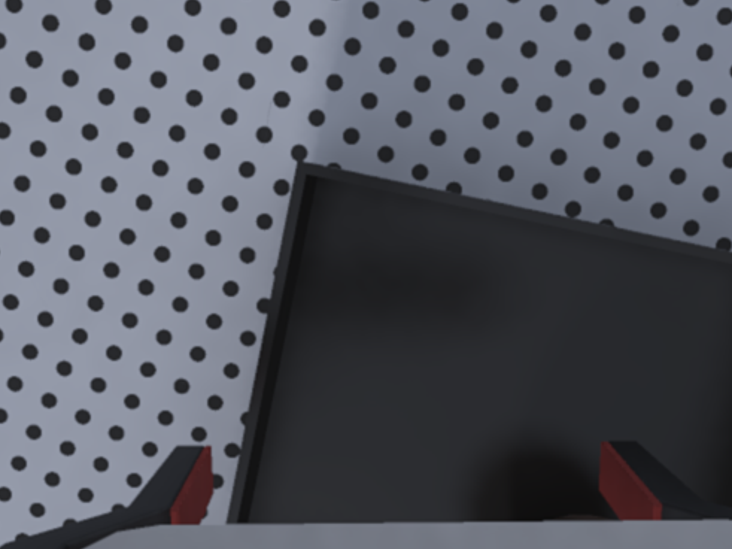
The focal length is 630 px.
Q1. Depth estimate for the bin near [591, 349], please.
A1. 24.6 centimeters

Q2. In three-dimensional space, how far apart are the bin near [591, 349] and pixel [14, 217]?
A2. 22.5 centimeters

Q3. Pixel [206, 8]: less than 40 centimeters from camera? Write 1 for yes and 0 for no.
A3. 1

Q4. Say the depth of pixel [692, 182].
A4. 23.9 centimeters

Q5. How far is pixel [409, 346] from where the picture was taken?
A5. 24.5 centimeters

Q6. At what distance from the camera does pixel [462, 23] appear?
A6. 22.8 centimeters

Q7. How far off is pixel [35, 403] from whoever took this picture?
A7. 24.9 centimeters

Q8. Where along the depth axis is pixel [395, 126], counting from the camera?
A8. 23.4 centimeters

